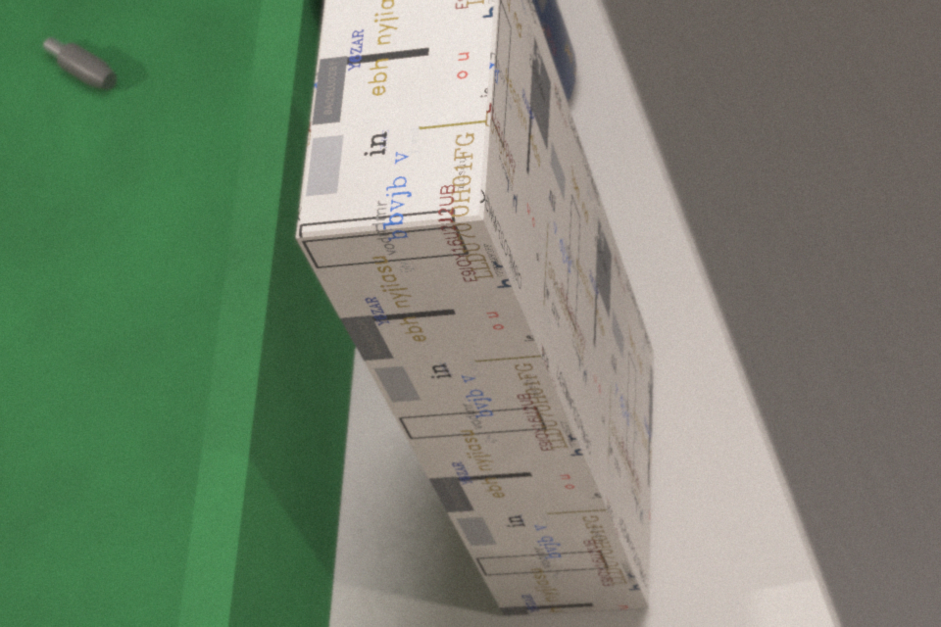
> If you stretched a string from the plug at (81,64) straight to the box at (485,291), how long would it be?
Just about 320 mm.
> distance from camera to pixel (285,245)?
Maybe 633 mm.
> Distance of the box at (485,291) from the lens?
It's 488 mm away.
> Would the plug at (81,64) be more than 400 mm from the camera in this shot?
yes
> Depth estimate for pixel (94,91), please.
About 772 mm.
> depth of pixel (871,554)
1603 mm or so.
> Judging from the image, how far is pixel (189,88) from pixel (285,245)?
~147 mm
